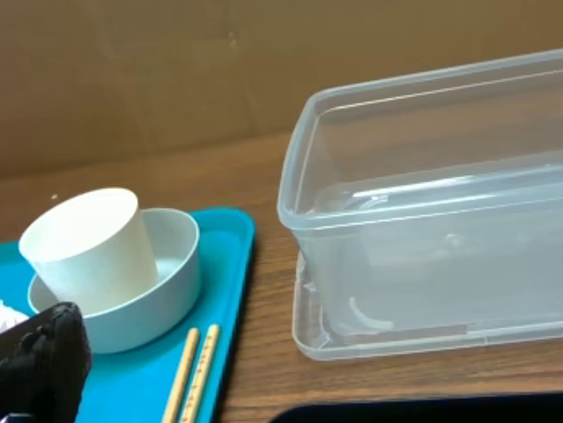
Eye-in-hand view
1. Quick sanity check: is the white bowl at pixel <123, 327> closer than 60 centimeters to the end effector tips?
yes
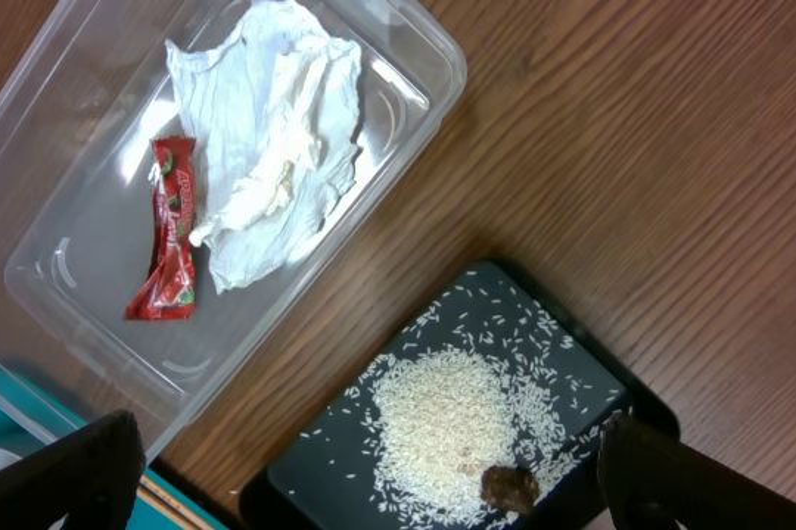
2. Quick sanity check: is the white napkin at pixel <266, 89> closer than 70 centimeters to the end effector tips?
yes
